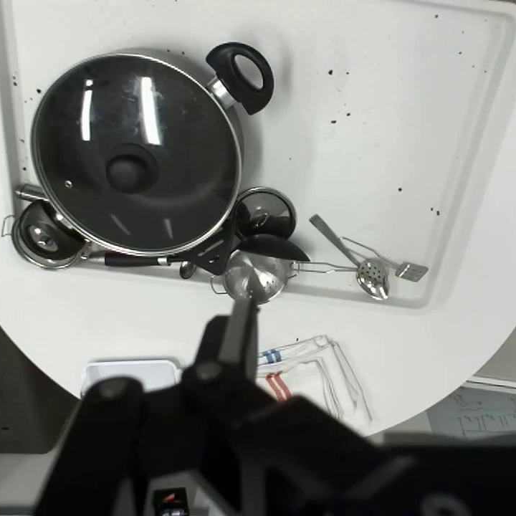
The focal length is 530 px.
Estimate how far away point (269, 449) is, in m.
0.09
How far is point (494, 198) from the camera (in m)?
0.74
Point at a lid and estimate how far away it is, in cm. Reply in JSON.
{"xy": [170, 155], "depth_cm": 66.2}
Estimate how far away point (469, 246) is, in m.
0.77
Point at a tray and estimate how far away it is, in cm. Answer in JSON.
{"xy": [374, 137], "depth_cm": 71.5}
